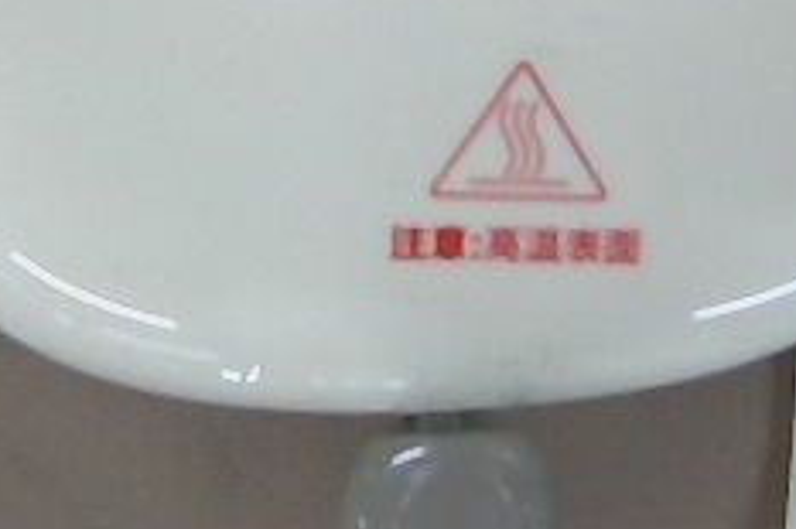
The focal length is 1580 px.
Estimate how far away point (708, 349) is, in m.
0.16
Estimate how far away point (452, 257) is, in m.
0.16
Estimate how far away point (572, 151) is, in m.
0.16
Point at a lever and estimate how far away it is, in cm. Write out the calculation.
Pixel: (445, 489)
Edges: (353, 479), (549, 505)
Size in the image = √((549 - 353)² + (505 - 479)²) = 198 px
True size ≈ 2.3 cm
Distance from the camera = focal length × true size / size in the image = 1580 × 2.3 / 198 = 18.4 cm
